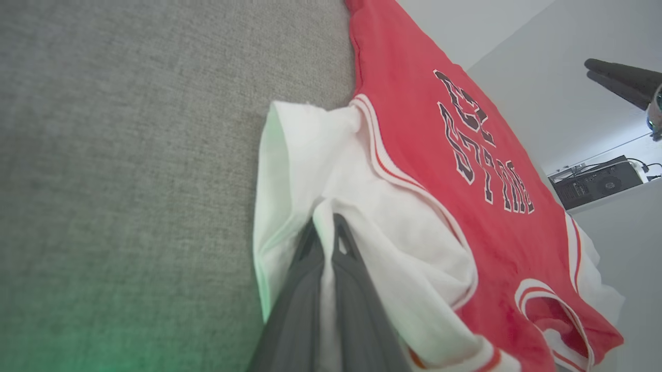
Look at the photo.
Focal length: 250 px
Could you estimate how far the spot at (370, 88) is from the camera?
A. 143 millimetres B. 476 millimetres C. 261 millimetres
A
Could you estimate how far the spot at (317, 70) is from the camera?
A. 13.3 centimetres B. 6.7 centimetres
A
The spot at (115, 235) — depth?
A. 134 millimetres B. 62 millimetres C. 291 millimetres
B
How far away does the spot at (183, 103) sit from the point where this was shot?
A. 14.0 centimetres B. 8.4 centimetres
B
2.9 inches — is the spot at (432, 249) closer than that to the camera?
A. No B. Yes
A
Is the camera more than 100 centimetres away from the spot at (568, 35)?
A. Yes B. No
B
